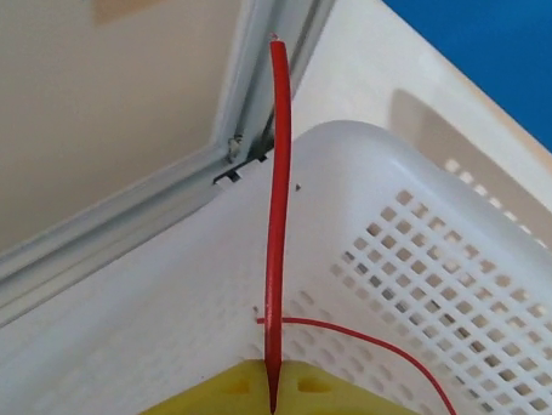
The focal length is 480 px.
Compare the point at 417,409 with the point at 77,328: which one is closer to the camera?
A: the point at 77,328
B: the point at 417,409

A

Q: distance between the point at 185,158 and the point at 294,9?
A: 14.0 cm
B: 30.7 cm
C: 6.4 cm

A

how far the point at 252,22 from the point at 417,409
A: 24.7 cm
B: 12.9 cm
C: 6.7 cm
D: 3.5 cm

A

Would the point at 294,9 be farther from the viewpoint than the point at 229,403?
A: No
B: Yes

B

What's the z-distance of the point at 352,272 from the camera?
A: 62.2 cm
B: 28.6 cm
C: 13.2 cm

B

